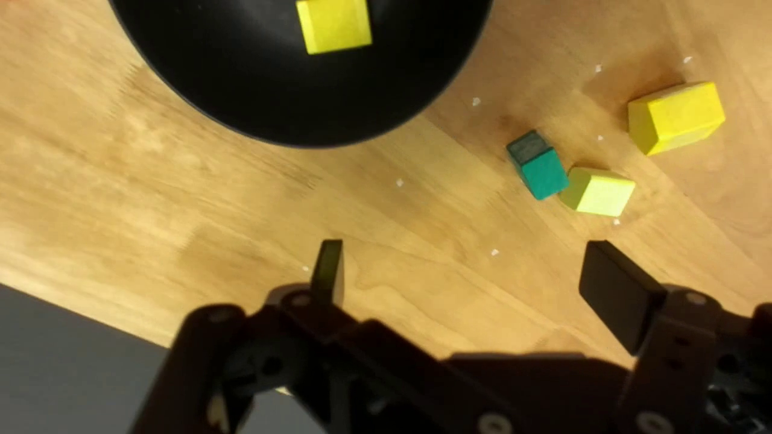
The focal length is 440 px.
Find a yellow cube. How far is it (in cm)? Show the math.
Location: (334, 24)
Edges: (301, 28), (368, 18)
Size in pixels = √((368 - 301)² + (28 - 18)²) = 68 px
True size ≈ 3.6 cm
Distance from the camera = focal length · true size / size in pixels = 440 · 3.6 / 68 = 23.3 cm
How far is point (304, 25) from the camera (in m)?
0.23
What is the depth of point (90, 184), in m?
0.31
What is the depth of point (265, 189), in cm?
31.8
